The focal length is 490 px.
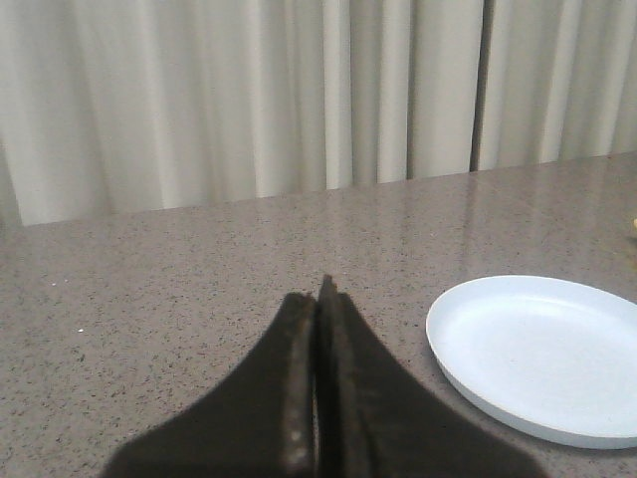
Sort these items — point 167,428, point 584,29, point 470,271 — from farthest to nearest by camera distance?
point 584,29, point 470,271, point 167,428

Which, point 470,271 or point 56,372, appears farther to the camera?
point 470,271

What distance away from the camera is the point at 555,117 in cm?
81.8

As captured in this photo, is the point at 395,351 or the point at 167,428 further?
the point at 395,351

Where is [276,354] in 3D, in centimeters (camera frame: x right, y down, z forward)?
(-0.8, 2.4, 8.7)

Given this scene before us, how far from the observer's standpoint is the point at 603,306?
408 mm

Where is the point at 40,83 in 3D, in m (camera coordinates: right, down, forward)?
(-0.343, -0.165, 0.606)

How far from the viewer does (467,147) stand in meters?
0.794

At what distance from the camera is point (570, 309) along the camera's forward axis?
41.9 cm

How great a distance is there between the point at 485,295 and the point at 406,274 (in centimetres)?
8.6

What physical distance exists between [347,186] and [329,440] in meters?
0.680

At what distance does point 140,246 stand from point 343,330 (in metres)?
0.527

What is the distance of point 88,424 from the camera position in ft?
1.069

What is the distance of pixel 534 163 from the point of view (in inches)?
32.78

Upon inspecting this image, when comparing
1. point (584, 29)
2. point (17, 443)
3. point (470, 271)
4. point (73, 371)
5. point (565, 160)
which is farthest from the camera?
point (565, 160)

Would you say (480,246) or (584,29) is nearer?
(480,246)

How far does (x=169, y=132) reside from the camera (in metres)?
0.659

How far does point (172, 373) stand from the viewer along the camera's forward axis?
14.52 inches

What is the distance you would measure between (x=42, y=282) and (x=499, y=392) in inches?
17.53

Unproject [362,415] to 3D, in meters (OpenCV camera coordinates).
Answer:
(0.006, 0.028, 0.069)

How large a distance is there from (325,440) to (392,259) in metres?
0.442

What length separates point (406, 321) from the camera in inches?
16.55

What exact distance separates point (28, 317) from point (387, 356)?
0.459 m
